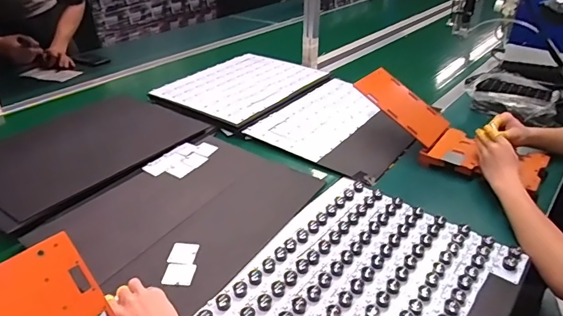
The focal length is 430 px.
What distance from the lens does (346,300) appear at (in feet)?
2.141

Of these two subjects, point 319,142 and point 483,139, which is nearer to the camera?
point 483,139

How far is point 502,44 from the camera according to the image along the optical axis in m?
1.481

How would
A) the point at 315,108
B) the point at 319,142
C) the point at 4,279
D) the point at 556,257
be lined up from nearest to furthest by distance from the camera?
the point at 4,279, the point at 556,257, the point at 319,142, the point at 315,108

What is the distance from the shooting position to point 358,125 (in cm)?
112.2

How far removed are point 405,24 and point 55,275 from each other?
5.414ft

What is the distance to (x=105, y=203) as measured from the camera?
34.78 inches

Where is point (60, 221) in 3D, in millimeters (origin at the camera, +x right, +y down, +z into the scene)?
(-427, 123, 830)

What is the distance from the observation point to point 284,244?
749 mm

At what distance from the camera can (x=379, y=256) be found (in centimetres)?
72.2

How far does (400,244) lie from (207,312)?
357 millimetres

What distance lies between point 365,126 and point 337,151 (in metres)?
0.114

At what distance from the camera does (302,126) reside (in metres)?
1.132

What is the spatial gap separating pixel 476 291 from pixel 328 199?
311 mm

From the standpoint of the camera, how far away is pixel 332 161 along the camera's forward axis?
1.020 metres

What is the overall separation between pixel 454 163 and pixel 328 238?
0.364 m

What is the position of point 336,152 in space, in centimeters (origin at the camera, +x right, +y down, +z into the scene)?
(13.1, -1.3, 102.7)

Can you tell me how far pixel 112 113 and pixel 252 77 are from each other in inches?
16.98

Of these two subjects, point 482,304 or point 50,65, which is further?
point 50,65

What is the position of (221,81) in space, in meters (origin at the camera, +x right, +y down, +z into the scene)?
(-0.186, -0.240, 1.341)

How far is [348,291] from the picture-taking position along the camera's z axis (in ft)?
2.187

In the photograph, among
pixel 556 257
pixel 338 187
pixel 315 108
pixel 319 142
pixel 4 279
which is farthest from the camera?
pixel 315 108

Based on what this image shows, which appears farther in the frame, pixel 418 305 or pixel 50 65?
pixel 50 65
